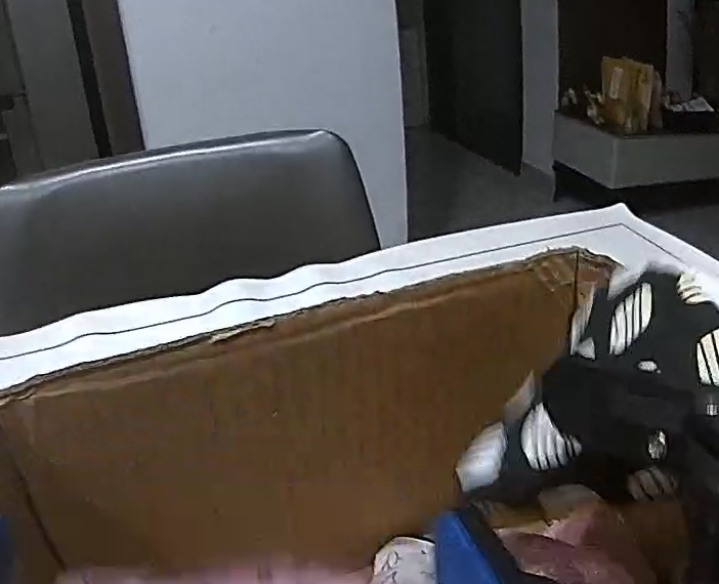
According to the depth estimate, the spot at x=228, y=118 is 126.4 centimetres from the camera.
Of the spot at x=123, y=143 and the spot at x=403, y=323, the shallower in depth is the spot at x=403, y=323.
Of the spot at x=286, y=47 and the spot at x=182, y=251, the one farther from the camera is the spot at x=286, y=47.
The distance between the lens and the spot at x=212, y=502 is 21.7 centimetres.
